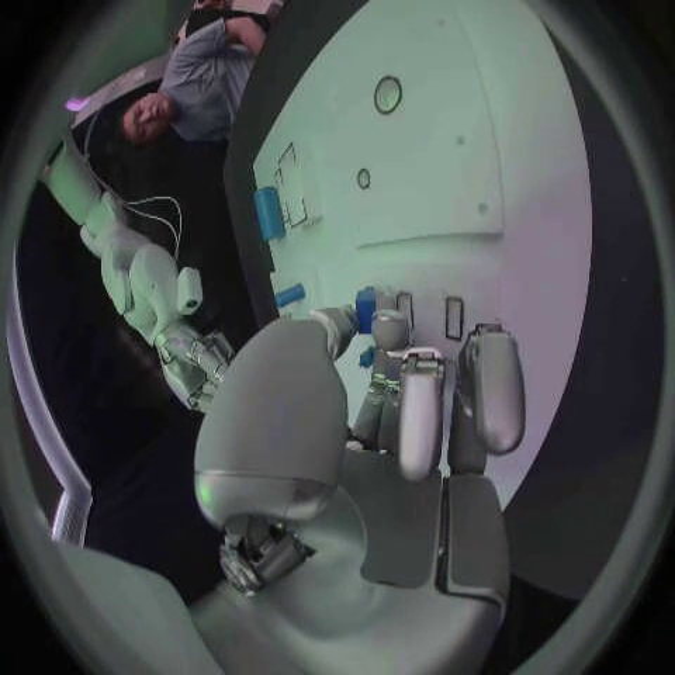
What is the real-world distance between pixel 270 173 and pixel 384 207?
19.8 centimetres

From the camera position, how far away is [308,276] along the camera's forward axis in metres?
0.22

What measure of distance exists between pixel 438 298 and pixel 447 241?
0.03m

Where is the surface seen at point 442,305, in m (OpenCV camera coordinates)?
(0.065, -0.017, 0.111)

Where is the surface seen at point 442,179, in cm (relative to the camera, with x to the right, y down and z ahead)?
(5.7, -7.1, 8.3)

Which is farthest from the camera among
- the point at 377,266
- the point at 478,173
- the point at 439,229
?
the point at 377,266

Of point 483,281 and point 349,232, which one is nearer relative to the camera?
point 483,281

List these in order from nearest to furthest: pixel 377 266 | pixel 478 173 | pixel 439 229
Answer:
pixel 478 173 → pixel 439 229 → pixel 377 266

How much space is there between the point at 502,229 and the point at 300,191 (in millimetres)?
168

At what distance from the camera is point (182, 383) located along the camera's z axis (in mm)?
220

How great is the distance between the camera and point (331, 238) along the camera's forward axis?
17.3 cm

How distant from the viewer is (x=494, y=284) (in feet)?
0.28

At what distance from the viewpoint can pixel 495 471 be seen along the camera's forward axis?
0.11 meters

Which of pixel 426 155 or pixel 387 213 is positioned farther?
pixel 387 213

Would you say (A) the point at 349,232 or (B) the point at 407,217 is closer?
(B) the point at 407,217

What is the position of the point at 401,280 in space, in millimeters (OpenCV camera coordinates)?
(44, -33, 130)

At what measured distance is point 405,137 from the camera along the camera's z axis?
87mm

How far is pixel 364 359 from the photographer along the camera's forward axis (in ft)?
0.60

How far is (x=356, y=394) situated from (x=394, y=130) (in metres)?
0.22

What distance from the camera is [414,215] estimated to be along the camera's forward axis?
0.10m

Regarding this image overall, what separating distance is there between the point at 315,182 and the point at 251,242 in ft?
0.85

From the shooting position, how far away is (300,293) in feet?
0.75

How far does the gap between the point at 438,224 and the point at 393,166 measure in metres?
0.04
